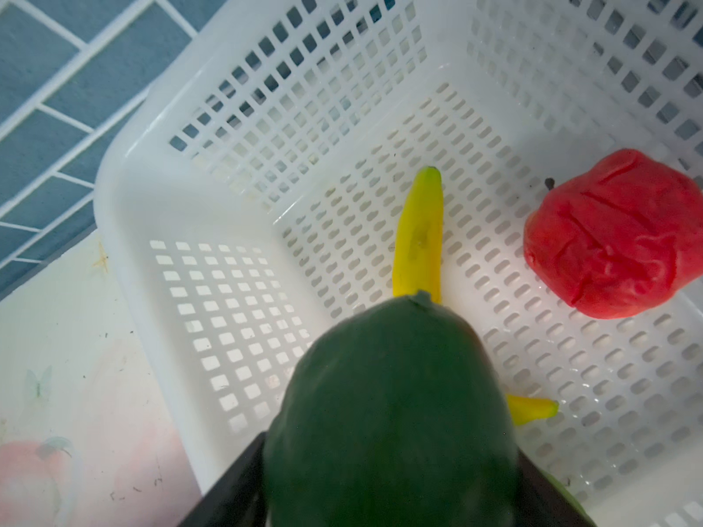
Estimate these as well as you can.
Question: Estimate depth: point (x=450, y=137).
Answer: 21.3 centimetres.

Question: Let me check the distance from point (x=565, y=57) to point (x=279, y=363).
Answer: 22.4 centimetres.

Question: Find the real distance, not the image one, between point (x=639, y=486) and point (x=408, y=266).
Answer: 17.1 centimetres.

Question: Tell me the distance from the viewpoint to point (x=279, y=363).
Answer: 17.8 centimetres.

